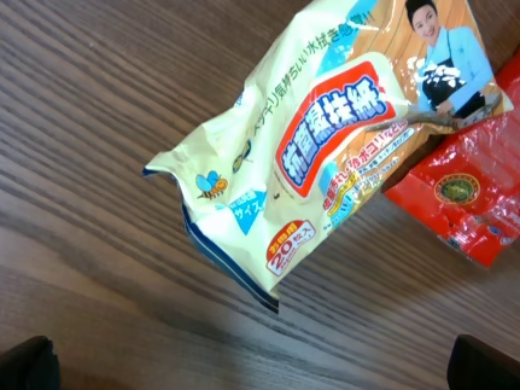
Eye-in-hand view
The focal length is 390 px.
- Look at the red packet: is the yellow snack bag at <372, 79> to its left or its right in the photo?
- Left
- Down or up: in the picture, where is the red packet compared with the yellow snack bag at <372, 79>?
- Down
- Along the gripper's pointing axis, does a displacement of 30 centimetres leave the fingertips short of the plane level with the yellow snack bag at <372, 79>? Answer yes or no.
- No
